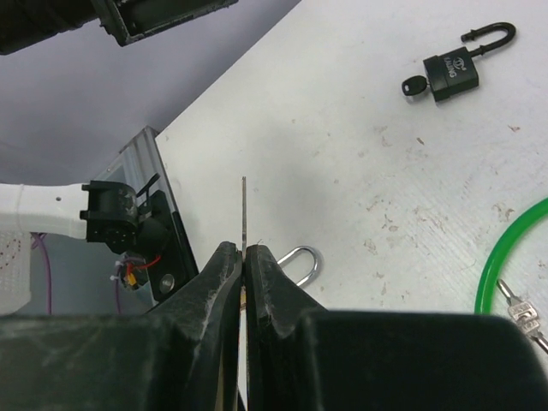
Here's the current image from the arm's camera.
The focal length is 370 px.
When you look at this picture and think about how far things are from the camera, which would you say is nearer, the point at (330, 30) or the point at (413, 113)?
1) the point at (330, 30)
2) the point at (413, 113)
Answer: 2)
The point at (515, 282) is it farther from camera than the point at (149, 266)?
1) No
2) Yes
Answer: 1)
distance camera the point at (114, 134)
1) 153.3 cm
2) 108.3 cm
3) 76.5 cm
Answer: 3)
